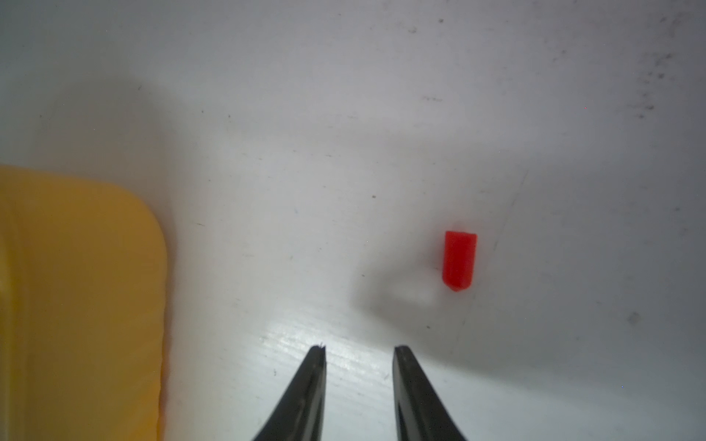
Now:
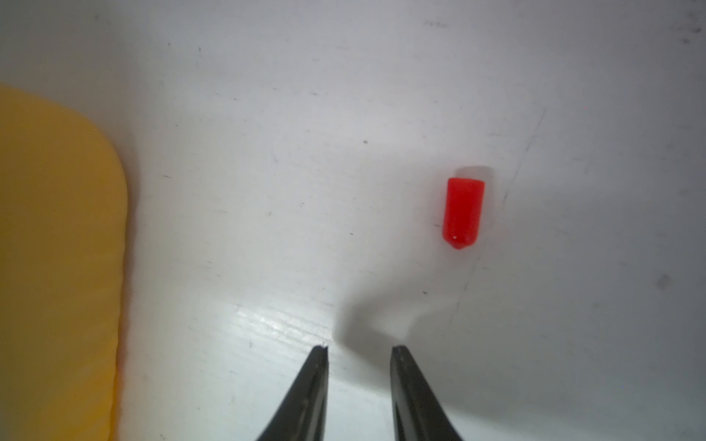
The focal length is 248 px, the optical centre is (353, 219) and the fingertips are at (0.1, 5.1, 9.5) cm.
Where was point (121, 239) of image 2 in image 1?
[163, 292]
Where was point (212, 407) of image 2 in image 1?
[240, 429]
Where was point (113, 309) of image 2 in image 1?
[156, 358]
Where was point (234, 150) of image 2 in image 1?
[259, 202]
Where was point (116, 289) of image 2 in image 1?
[159, 340]
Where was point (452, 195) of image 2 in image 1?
[449, 246]
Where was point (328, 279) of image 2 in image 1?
[343, 315]
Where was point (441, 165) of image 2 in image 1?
[439, 218]
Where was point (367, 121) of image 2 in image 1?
[375, 179]
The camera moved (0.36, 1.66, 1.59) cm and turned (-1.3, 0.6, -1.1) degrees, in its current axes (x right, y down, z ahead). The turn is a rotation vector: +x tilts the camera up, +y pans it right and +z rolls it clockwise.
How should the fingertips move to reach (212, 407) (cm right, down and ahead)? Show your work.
Match in image 1: (240, 429)
Lens distortion: small
Corrected for the turn = (240, 429) rotated by (1.3, -0.6, 1.1) degrees = (235, 418)
Shift in x = 235 - 212 = 23 px
Pixels from centre = 235 - 353 = -118 px
Depth = (focal length × move right - pixels from centre × move ahead) / shift = (248 × 0.36 - (-118) × 1.59) / 23 = (89.28 - (-187.62)) / 23 = 276.9 / 23 = 12.0 cm
Right of the camera ≈ -6.9 cm
Down from the camera ≈ 8.5 cm
From the fingertips = (right, down, depth) - fingertips = (-6.9, 8.5, 12.0) - (0.1, 5.1, 9.5) = (-7.0, 3.4, 2.5) cm
Between the fingers? no
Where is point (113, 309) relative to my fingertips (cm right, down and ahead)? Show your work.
Match in image 1: (156, 358)
Lens distortion: small
Corrected for the turn = (156, 358) rotated by (1.3, -0.6, 1.1) degrees = (152, 348)
Shift in x = 152 - 113 = 39 px
Pixels from centre = 152 - 353 = -201 px
Depth = (focal length × move right - pixels from centre × move ahead) / shift = (248 × 0.36 - (-201) × 1.59) / 39 = (89.28 - (-319.59)) / 39 = 408.87 / 39 = 10.5 cm
Right of the camera ≈ -10.2 cm
Down from the camera ≈ 3.6 cm
From the fingertips = (right, down, depth) - fingertips = (-10.2, 3.6, 10.5) - (0.1, 5.1, 9.5) = (-10.3, -1.5, 1.0) cm
Between the fingers? no
